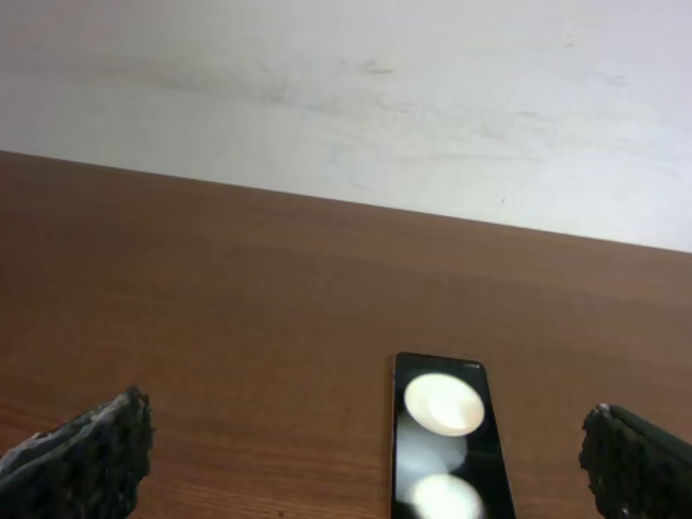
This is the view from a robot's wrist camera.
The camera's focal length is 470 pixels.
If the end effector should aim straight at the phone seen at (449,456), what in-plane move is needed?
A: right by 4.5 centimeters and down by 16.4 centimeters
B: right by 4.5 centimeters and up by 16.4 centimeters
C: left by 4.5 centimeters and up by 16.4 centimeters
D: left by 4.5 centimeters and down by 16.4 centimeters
A: right by 4.5 centimeters and down by 16.4 centimeters
